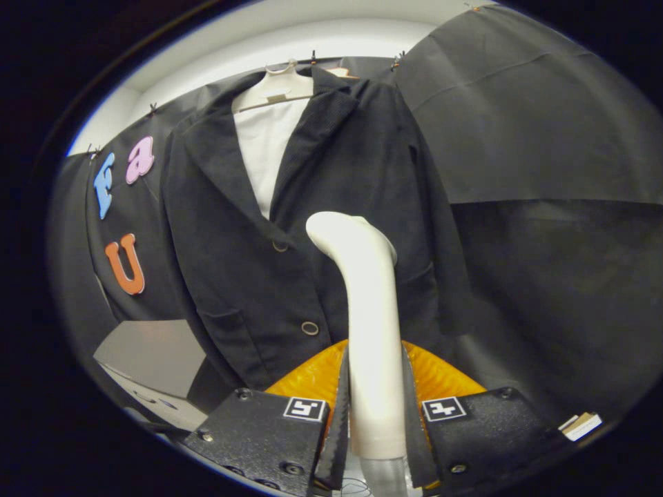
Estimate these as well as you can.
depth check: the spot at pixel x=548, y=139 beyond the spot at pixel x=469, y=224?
Nope.
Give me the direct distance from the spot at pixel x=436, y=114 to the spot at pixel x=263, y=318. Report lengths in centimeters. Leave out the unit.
70.1
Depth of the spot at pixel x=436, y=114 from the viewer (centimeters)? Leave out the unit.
48.0
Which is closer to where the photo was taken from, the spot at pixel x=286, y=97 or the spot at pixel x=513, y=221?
spot at pixel x=286, y=97
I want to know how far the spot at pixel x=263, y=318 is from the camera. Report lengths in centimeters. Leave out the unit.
26.6
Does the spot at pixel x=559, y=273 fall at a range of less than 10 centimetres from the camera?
Nope.
